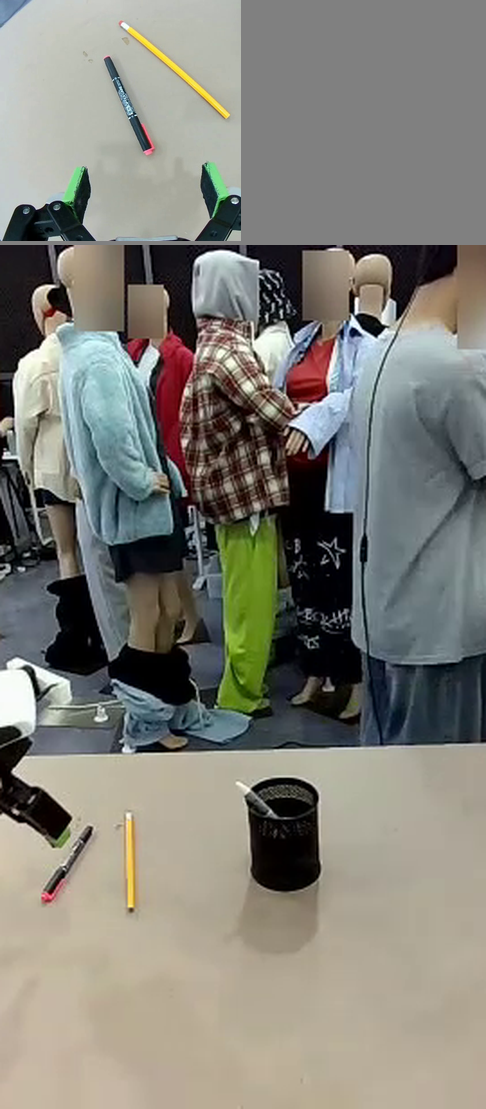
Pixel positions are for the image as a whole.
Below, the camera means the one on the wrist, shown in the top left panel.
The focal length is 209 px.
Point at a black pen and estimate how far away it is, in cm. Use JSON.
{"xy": [127, 106], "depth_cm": 24.8}
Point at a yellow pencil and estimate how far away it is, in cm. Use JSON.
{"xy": [176, 70], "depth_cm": 24.8}
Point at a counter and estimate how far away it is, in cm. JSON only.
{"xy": [41, 116], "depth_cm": 27.5}
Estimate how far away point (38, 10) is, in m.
0.299
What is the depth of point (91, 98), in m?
0.266
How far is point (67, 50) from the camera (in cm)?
28.0
